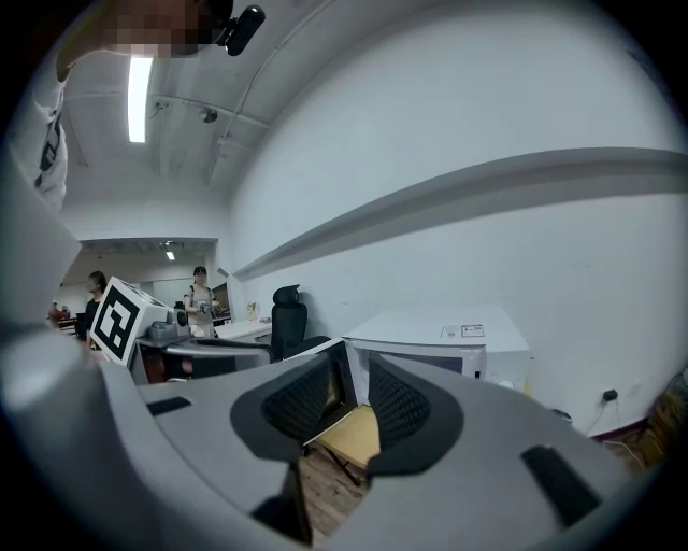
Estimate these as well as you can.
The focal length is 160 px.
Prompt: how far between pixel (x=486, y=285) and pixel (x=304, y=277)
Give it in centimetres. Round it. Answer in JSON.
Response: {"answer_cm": 125}

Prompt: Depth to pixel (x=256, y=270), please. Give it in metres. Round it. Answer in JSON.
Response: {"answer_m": 2.10}

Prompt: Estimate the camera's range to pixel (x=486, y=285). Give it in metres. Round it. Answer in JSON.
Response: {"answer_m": 0.58}

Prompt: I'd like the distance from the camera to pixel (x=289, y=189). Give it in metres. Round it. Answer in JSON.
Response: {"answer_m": 1.23}

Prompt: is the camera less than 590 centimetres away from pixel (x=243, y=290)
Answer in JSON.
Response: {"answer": true}

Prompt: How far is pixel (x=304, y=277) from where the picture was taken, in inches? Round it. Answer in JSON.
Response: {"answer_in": 54}

